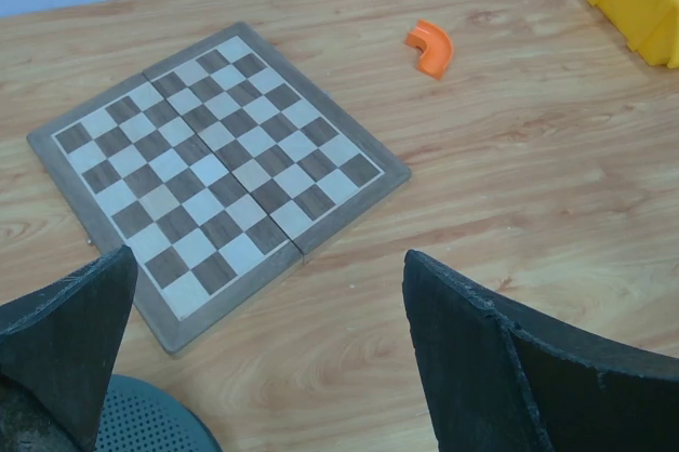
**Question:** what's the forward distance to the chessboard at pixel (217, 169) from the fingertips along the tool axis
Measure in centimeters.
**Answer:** about 24.1cm

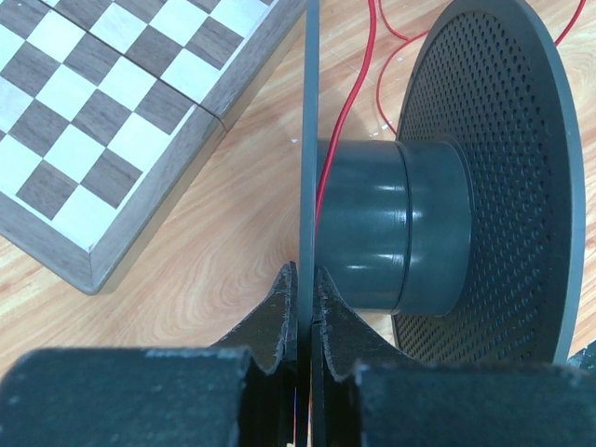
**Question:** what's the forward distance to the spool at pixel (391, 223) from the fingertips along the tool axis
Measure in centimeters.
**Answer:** about 1.9cm

